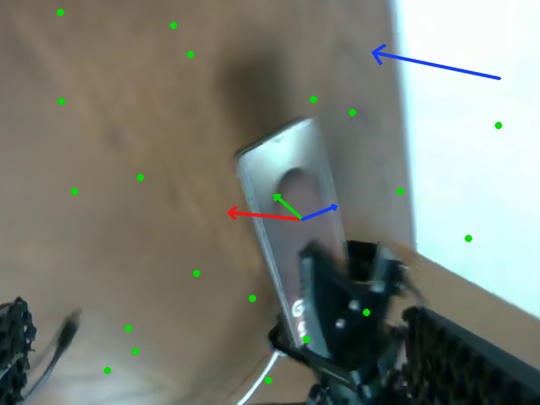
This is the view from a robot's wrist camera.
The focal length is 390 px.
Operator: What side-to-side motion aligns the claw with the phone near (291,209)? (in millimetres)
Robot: Seen from the wrist camera, the phone near (291,209) is offset from the fingertips by 45 mm to the right.
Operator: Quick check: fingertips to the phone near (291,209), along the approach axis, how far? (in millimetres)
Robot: Only counting the approach direction, the phone near (291,209) is forward of the fingertip plane by 171 mm.
